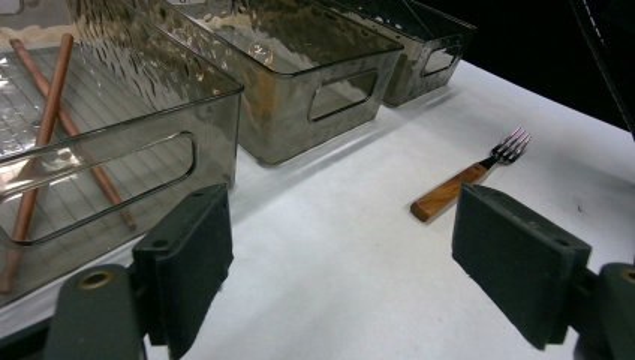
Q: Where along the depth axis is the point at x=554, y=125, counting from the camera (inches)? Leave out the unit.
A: 16.9
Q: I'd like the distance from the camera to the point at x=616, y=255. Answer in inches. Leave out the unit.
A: 10.2
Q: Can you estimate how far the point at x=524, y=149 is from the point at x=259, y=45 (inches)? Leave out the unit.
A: 13.3
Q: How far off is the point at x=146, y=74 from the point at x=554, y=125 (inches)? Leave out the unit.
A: 19.1
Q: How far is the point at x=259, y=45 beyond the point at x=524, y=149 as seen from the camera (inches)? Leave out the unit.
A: 2.2
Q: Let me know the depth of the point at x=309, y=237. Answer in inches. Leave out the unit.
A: 8.2
